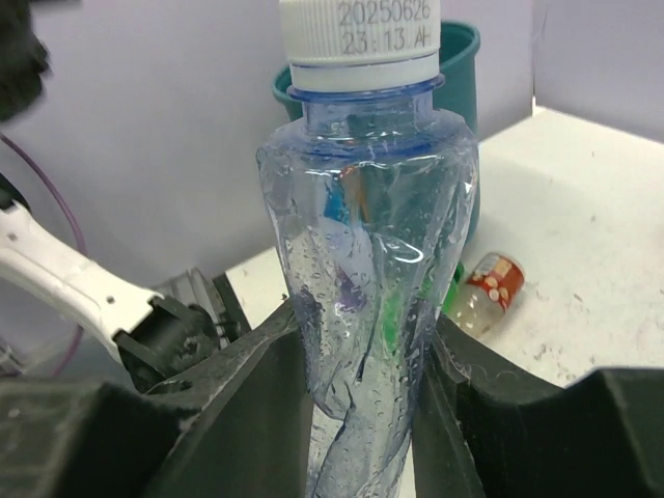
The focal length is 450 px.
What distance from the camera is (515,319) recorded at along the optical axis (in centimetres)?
50.5

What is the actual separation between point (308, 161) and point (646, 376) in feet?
0.207

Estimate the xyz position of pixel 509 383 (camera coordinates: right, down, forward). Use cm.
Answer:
(3.0, 2.3, 7.4)

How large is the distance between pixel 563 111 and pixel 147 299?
81.3 centimetres

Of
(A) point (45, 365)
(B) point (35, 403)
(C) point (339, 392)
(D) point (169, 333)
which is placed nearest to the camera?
(B) point (35, 403)

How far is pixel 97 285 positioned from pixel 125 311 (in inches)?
1.58

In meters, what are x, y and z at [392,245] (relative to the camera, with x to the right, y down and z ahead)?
(0.012, -0.001, 0.085)

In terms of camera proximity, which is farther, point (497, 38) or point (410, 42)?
point (497, 38)

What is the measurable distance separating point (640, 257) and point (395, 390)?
0.552 meters

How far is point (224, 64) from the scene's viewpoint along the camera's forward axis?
2.083 feet

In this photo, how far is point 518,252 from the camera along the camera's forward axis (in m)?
0.587

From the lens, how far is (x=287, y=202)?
3.43 inches

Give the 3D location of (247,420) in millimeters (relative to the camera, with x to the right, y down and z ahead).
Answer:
(-12, 25, 65)

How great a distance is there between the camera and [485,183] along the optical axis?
2.411 feet

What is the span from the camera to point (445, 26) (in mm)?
544

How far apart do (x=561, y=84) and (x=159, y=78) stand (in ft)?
2.309

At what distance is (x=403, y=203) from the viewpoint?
0.268ft

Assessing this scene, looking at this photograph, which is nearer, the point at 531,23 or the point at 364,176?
the point at 364,176

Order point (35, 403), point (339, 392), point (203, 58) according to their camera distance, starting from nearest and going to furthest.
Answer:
point (35, 403)
point (339, 392)
point (203, 58)

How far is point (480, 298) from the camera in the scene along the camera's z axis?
485 mm

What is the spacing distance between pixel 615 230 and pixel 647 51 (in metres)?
0.308

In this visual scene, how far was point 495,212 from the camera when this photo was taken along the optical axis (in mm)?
667
